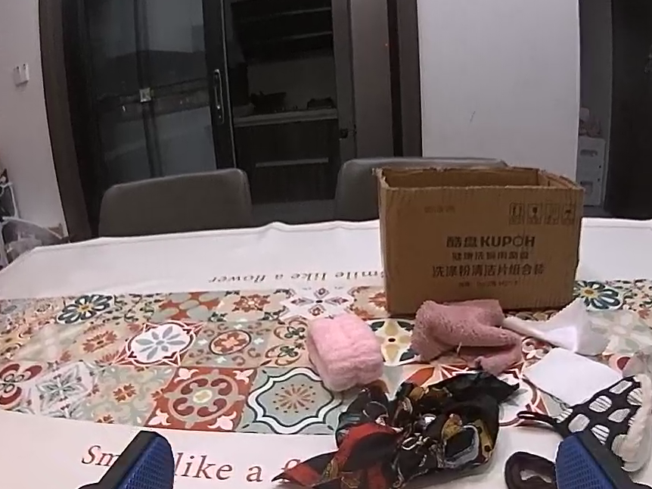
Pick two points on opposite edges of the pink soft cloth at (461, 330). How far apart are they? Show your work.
Physical size ≈ 11.1 cm
Edge pixels: (415, 322), (522, 342)
Size in the image = √((522 − 415)² + (342 − 322)²) = 109 px
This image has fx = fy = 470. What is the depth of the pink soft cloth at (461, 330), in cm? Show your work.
Distance from the camera = focal length × physical size ÷ size in the image = 470 × 11.1 ÷ 109 = 47.9 cm
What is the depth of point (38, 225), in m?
1.777
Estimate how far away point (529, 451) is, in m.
0.342
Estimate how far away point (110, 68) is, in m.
1.576
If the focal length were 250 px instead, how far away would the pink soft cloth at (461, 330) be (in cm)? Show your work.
Distance from the camera = focal length × physical size ÷ size in the image = 250 × 11.1 ÷ 109 = 25.5 cm
